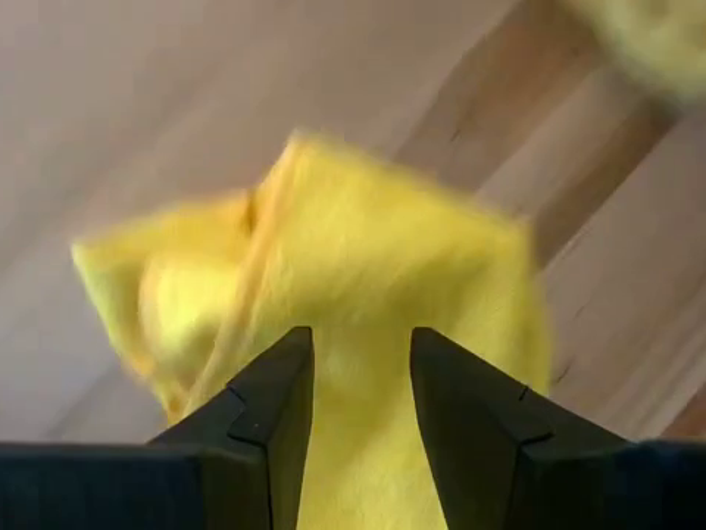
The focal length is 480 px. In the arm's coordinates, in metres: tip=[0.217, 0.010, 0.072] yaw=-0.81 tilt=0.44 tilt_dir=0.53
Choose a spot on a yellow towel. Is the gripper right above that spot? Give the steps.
Yellow towel: at (697, 46)
Where the gripper would land: (330, 335)
Offset right in the picture ~ 0.139 m
Offset up in the picture ~ 0.109 m
Picture right, in the arm's axes = (cos(yaw), sin(yaw)) = (cos(-0.81), sin(-0.81)) = (0.689, -0.724)
Picture up, in the arm's axes = (-sin(yaw), cos(yaw)) = (0.724, 0.689)
Move = offset right * picture right + offset up * picture up = 0.139 * (0.689, -0.724) + 0.109 * (0.724, 0.689) = (0.175, -0.026) m
New position = tip + move = (0.217, 0.010) + (0.175, -0.026) = (0.392, -0.016) m
Length of the move = sqrt(0.175**2 + (-0.026)**2) = 0.177 m
Lined up (within 0.02 m)? 0.177 >= 0.02, so no
